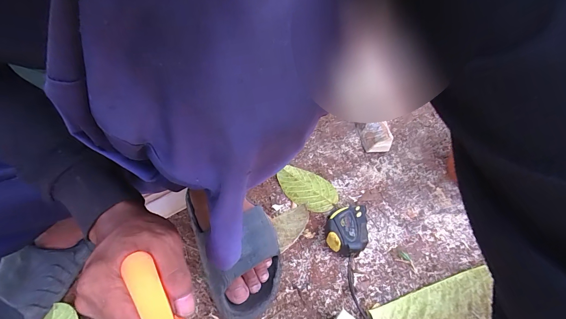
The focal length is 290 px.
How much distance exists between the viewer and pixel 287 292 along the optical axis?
433 mm

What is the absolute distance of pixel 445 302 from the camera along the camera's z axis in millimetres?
416

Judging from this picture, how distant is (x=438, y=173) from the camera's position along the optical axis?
23.17 inches

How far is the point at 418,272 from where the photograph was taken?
454 millimetres

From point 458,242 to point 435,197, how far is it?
0.303 ft

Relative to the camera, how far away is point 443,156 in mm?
616

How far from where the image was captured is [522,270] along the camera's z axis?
0.328ft

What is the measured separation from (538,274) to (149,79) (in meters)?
0.167

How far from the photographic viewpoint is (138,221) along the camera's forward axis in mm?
253

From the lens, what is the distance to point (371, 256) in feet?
1.549

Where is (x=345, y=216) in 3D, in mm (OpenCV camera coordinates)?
(102, 92, 477)

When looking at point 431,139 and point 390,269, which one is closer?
point 390,269

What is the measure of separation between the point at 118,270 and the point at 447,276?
450 mm

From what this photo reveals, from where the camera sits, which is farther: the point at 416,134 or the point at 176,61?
the point at 416,134

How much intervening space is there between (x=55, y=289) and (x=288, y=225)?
0.368 metres

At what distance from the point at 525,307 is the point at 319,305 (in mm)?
365

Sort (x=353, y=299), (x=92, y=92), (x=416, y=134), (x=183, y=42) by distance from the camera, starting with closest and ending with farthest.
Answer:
(x=183, y=42) < (x=92, y=92) < (x=353, y=299) < (x=416, y=134)

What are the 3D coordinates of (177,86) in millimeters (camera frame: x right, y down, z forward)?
(-47, -33, 131)

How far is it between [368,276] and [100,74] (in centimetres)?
44.1

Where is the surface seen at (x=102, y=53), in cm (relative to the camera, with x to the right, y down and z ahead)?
(-7.9, -4.6, 12.8)

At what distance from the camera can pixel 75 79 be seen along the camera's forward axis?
0.477ft

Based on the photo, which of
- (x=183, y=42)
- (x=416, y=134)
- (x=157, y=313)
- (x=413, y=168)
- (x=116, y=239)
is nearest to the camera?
(x=183, y=42)

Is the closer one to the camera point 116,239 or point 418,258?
point 116,239
